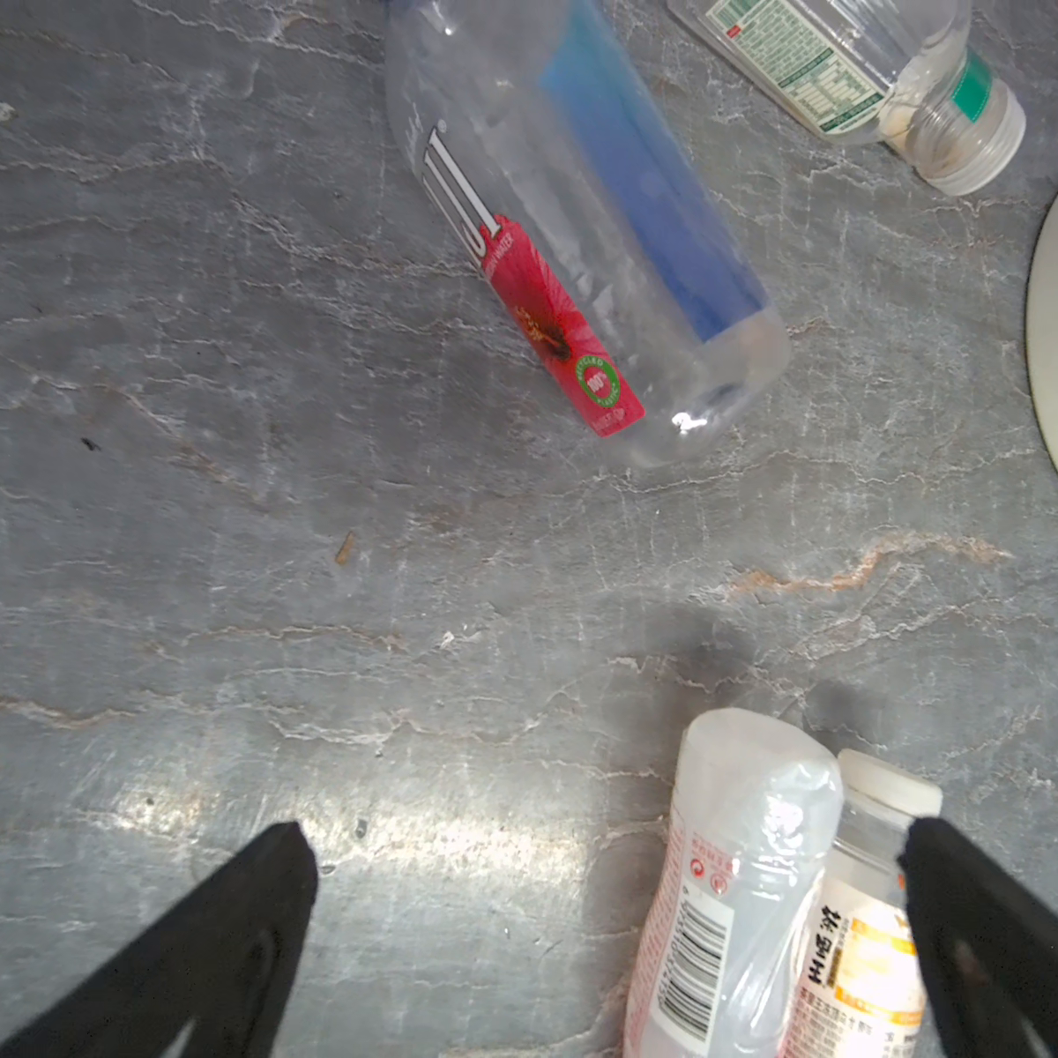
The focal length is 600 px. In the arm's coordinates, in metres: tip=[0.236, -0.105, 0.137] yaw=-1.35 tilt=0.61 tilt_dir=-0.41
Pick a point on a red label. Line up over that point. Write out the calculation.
Red label: pixel (540, 302)
Spot straight below the gripper: (450, 683)
Gap right in the image ≈ 0.018 m
Gap up in the image ≈ 0.112 m
Image right, in the arm's axes = (cos(yaw), sin(yaw)) = (cos(-1.35), sin(-1.35)) = (0.219, -0.976)
Image up, in the arm's axes = (-sin(yaw), cos(yaw)) = (0.976, 0.219)
Move = gap right × image right + gap up × image up = 0.018 × (0.219, -0.976) + 0.112 × (0.976, 0.219) = (0.113, 0.007) m
Goal = tip + move = (0.236, -0.105) + (0.113, 0.007) = (0.349, -0.098) m
Distance to move = √(0.113² + 0.007²) = 0.113 m
Lined up before the move (within 0.02 m)? 0.113 ≥ 0.02, so no
